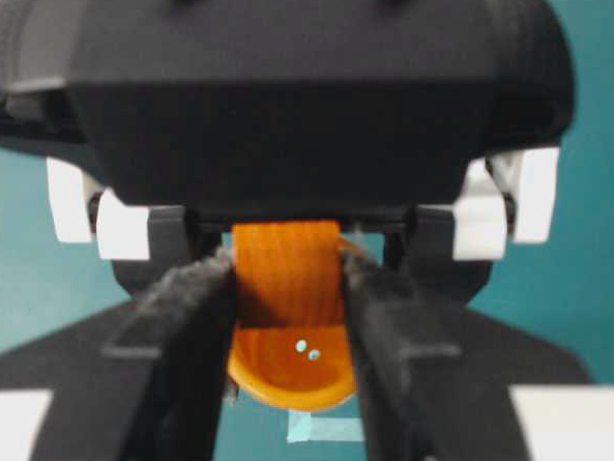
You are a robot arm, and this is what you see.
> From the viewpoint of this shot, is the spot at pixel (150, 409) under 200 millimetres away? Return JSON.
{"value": true}
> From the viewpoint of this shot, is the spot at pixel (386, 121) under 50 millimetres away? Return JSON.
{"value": false}
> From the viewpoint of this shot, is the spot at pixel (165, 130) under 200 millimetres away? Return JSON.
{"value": true}
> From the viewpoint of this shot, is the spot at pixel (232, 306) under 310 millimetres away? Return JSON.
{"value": true}
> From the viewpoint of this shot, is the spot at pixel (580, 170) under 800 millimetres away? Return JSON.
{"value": true}
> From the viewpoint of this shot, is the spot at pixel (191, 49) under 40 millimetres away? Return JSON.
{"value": false}
